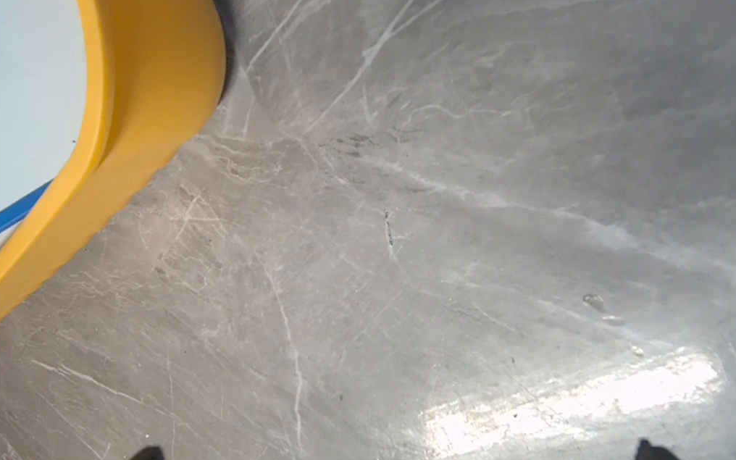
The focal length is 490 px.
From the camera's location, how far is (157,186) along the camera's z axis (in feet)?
0.882

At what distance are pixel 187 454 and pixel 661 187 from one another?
29.7 cm

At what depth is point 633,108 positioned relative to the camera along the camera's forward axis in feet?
0.472

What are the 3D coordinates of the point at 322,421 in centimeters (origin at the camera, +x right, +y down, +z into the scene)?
(-2.1, 8.7, 24.7)

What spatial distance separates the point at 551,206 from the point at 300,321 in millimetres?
130

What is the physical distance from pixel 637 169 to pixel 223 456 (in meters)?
0.263

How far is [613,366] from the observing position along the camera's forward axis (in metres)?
0.166

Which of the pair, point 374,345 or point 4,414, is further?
point 4,414

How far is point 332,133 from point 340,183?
20 millimetres

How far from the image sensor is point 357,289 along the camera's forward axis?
0.708ft

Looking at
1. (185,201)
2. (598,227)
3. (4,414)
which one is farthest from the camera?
(4,414)

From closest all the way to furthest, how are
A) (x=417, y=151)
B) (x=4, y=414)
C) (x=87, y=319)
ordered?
1. (x=417, y=151)
2. (x=87, y=319)
3. (x=4, y=414)

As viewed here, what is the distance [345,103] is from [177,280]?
0.479 ft

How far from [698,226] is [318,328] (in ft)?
0.525

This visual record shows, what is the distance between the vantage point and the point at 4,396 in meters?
0.433

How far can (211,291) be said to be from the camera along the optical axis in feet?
0.876

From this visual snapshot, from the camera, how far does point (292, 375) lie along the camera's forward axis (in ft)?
0.821

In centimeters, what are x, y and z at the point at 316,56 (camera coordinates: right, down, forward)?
(-2.0, -6.7, 19.8)

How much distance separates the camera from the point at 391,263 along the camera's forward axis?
20.3 cm

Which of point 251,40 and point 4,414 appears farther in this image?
point 4,414

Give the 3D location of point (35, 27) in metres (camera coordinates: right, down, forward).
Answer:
(-0.126, -0.073, 0.194)

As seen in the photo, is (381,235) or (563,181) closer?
(563,181)

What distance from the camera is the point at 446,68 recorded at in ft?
0.563
